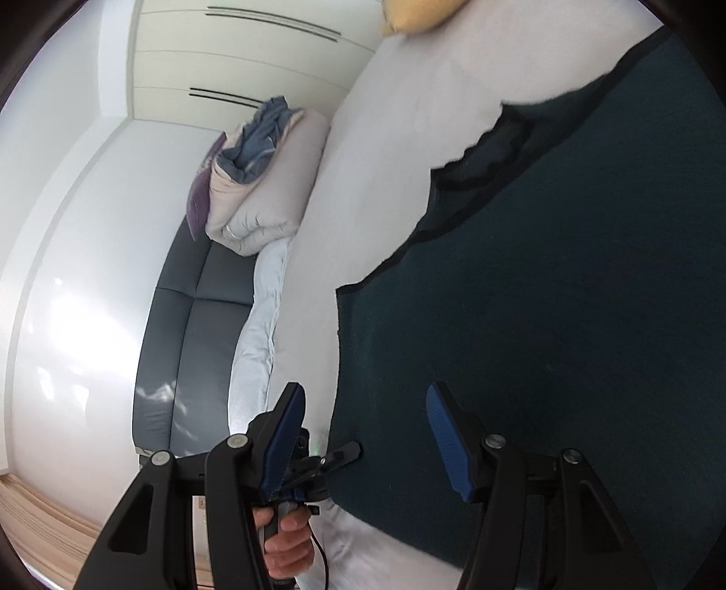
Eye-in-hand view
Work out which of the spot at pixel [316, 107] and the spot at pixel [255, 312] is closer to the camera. spot at pixel [255, 312]
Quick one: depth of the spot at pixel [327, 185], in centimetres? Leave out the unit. 76
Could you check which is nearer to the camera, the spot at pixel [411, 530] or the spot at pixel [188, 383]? spot at pixel [411, 530]
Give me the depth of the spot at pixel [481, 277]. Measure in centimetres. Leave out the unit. 16
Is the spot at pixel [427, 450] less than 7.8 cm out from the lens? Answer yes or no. No
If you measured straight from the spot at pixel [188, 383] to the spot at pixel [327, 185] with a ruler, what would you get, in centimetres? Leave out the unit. 117
